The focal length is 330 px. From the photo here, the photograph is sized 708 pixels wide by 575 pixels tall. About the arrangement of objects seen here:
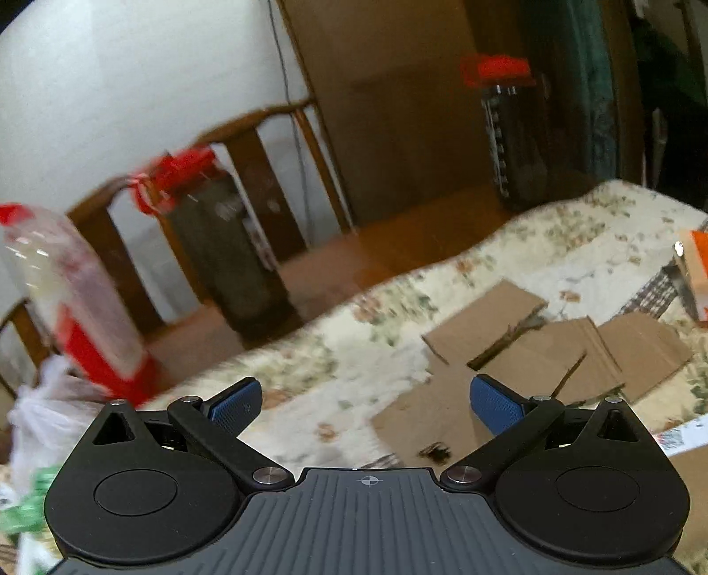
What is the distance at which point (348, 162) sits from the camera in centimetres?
109.1

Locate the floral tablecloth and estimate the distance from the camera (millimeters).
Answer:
(553, 235), 265 millimeters

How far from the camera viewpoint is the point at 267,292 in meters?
0.278

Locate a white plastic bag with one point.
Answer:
(40,416)

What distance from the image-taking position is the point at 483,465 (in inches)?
2.48

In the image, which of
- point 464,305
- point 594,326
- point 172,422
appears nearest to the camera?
point 172,422

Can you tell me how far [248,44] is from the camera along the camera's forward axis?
84.3cm

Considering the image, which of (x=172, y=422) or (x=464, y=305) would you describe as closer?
(x=172, y=422)

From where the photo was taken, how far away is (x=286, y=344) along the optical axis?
0.827ft

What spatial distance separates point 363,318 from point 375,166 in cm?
80.9

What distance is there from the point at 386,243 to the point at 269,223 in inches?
27.31

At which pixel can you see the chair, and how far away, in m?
(267,193), 0.912 m

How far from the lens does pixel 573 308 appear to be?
0.193 m

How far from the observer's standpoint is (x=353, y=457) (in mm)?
161

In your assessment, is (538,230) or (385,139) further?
(385,139)

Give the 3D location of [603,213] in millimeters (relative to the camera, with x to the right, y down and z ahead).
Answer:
(242, -88, 269)

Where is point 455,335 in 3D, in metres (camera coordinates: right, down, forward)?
(0.053, 0.022, 0.193)

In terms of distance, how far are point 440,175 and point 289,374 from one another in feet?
1.961

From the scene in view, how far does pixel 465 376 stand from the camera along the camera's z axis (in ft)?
0.556

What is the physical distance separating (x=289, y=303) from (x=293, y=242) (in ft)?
2.350
